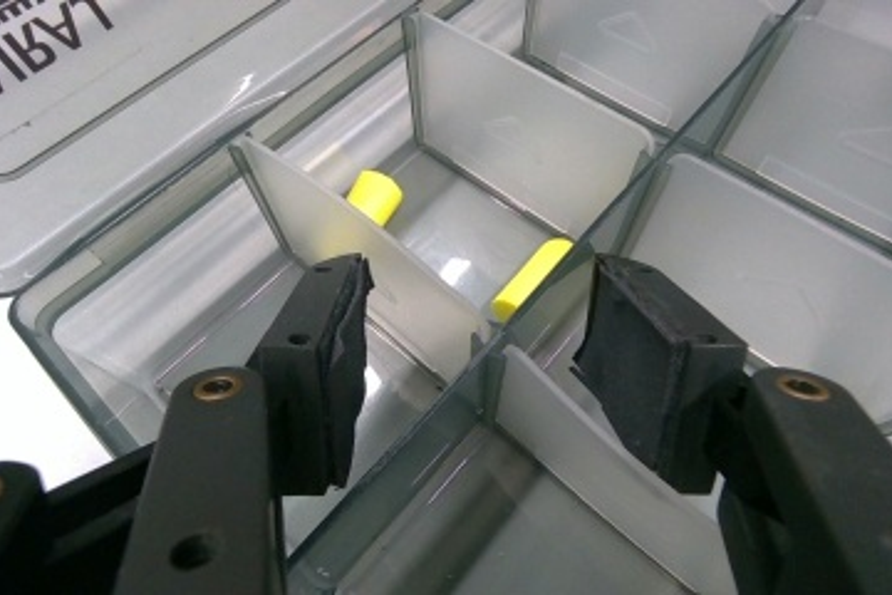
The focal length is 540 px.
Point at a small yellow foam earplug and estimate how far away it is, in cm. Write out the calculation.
Pixel: (377, 194)
Edges: (357, 181), (395, 209)
Apparent size = √((395 − 357)² + (209 − 181)²) = 47 px
True size ≈ 1.2 cm
Distance from the camera = focal length × true size / apparent size = 540 × 1.2 / 47 = 13.8 cm
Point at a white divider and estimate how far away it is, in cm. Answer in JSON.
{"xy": [427, 316], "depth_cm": 9.3}
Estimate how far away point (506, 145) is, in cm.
12.7
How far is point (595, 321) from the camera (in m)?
0.085
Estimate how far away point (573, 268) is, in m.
0.089
